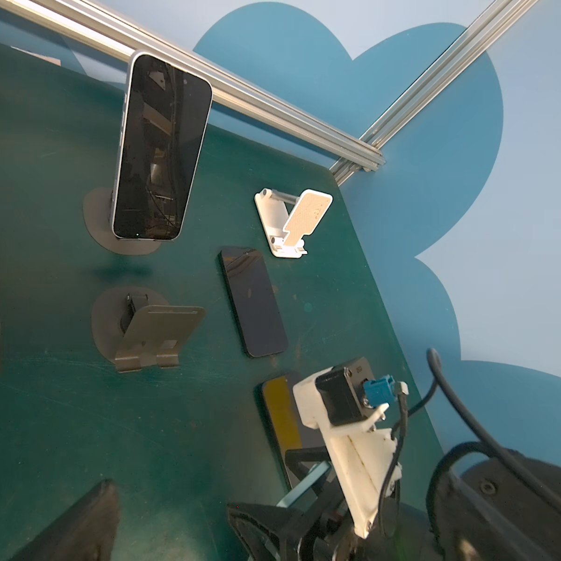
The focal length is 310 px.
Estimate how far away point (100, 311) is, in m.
0.301
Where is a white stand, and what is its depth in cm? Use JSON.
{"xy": [285, 238], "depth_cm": 47.7}
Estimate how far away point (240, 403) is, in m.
0.359
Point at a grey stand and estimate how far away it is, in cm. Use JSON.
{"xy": [141, 330], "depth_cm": 25.6}
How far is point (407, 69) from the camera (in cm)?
55.5
